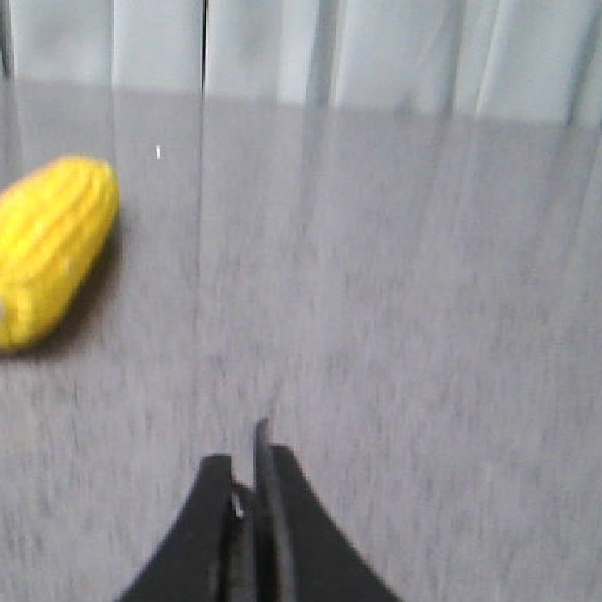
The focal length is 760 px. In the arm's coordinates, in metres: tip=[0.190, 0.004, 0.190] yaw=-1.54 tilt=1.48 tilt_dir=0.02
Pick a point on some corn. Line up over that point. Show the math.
Corn: pixel (34, 253)
Going straight down, the gripper lands: below the image
Offset right in the image ≈ -0.083 m
Offset up in the image ≈ 0.190 m
Image right, in the arm's axes = (cos(yaw), sin(yaw)) = (cos(-1.54), sin(-1.54)) = (0.031, -1.000)
Image up, in the arm's axes = (-sin(yaw), cos(yaw)) = (1.000, 0.031)
Move = offset right × image right + offset up × image up = -0.083 × (0.031, -1.000) + 0.190 × (1.000, 0.031) = (0.187, 0.089) m
Goal = tip + move = (0.190, 0.004) + (0.187, 0.089) = (0.377, 0.093) m
Length of the move = √(0.187² + 0.089²) = 0.207 m
Already lined up (within 0.02 m)? 0.207 ≥ 0.02, so no
